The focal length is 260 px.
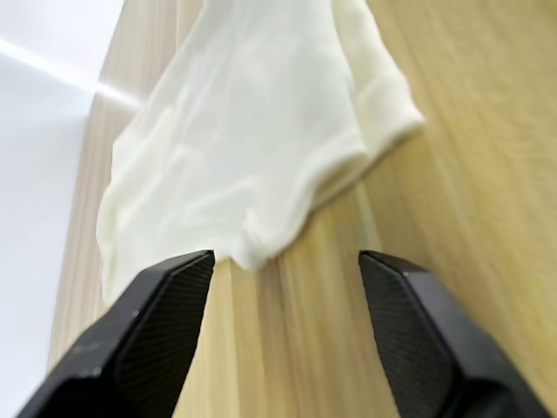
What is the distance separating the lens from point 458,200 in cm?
8.9

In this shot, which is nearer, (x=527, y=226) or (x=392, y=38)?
(x=527, y=226)

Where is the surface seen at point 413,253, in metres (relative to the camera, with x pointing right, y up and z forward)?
(0.047, -0.010, 0.095)

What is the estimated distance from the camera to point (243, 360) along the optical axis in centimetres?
14.8

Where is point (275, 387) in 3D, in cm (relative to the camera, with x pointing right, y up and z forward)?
(-0.4, -7.9, 12.9)

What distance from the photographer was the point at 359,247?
11.0cm

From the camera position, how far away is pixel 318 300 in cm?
12.0

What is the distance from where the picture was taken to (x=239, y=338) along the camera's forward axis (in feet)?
0.502

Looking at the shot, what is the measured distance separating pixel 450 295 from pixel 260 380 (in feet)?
0.364

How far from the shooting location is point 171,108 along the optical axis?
0.874 ft

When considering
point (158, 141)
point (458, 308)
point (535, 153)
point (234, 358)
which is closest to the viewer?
point (458, 308)

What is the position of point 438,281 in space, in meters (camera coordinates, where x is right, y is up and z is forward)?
(0.038, -0.014, 0.065)

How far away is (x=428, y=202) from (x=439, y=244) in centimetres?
1.5

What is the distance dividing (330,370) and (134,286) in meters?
0.085

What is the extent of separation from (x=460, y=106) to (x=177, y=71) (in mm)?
267

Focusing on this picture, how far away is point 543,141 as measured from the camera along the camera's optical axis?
3.09 inches

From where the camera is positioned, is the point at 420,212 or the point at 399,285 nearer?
the point at 399,285

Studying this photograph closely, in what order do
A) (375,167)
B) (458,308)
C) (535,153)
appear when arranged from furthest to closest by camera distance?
(375,167) → (535,153) → (458,308)

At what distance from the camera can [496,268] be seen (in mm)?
80

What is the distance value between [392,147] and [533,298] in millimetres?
67

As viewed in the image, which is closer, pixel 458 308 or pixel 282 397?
pixel 458 308

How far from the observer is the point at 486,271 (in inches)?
3.22
